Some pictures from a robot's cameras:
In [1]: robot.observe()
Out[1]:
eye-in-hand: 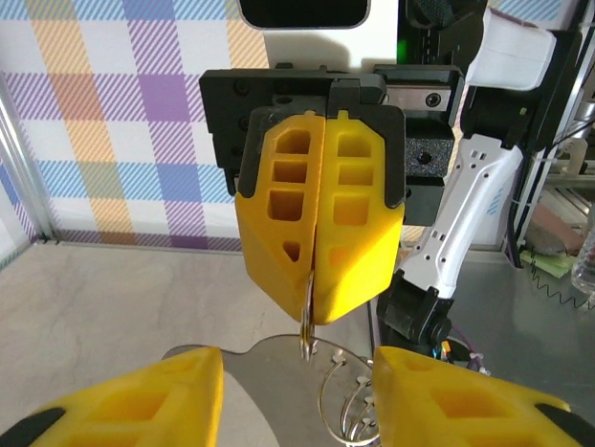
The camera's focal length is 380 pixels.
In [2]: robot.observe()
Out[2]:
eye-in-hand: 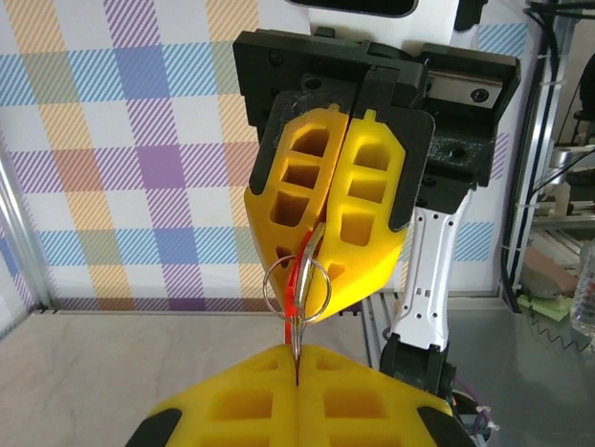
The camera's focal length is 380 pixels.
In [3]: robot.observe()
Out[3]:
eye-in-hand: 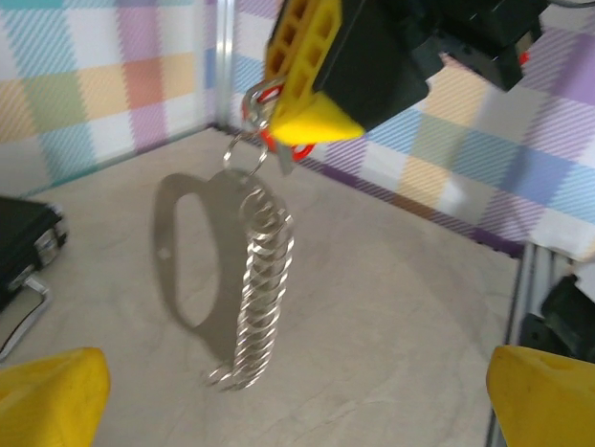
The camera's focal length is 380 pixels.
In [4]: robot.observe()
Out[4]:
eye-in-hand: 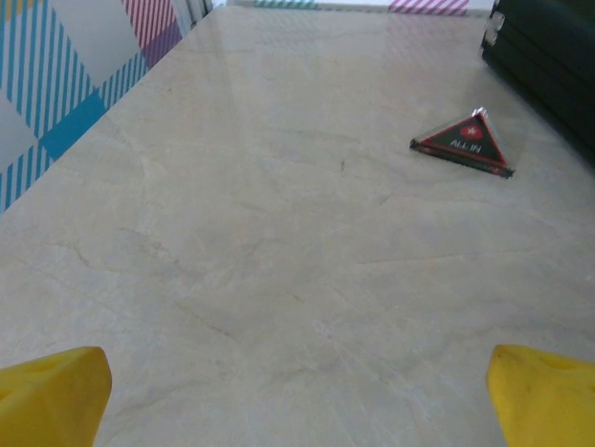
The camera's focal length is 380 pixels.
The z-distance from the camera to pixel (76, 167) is 11.4 inches.
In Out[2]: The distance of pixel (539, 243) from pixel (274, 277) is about 43.6 inches.
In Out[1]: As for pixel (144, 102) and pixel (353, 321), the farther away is pixel (144, 102).
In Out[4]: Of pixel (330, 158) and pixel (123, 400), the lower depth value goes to pixel (123, 400).
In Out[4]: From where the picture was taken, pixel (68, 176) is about 11.1 inches away.
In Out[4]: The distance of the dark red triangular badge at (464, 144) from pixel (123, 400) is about 10.1 inches.
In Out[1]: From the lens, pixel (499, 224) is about 30.2 inches away.
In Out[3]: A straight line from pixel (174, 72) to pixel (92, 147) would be 9.3 inches long.
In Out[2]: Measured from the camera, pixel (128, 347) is 27.4 inches away.
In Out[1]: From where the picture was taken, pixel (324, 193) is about 4.3 inches away.
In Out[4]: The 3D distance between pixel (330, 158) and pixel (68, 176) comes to 7.8 inches.
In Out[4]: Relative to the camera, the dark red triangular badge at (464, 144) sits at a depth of 10.3 inches.
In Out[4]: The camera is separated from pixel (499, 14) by 11.6 inches.
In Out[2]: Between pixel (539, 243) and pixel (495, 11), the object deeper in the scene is pixel (539, 243).
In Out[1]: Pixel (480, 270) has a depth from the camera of 28.8 inches.
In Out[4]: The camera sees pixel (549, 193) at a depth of 9.3 inches.
